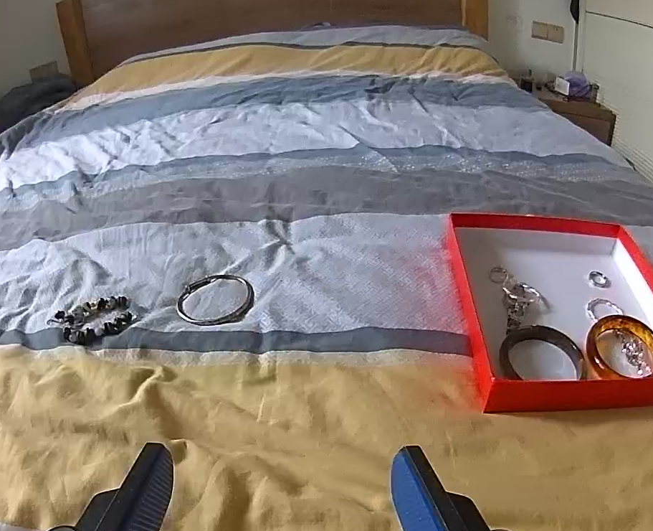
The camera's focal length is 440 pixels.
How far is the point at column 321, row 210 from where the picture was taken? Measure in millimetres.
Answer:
515
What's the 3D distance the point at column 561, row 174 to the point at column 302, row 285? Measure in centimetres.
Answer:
49.1
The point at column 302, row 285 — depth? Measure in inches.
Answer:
15.7
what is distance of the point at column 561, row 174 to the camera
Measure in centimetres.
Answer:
62.9
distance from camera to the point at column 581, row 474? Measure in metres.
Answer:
0.230
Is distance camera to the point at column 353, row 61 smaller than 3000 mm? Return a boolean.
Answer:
True
